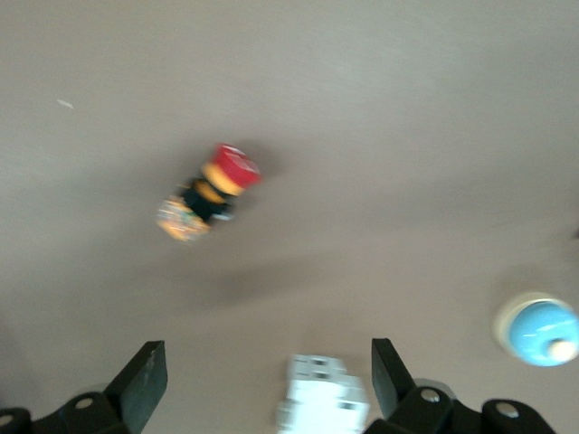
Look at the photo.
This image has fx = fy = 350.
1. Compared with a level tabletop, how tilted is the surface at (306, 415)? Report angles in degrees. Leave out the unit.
2
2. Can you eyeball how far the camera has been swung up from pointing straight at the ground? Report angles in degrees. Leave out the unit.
16
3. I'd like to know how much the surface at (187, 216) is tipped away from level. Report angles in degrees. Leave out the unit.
3
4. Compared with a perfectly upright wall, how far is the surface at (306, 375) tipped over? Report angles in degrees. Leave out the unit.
4
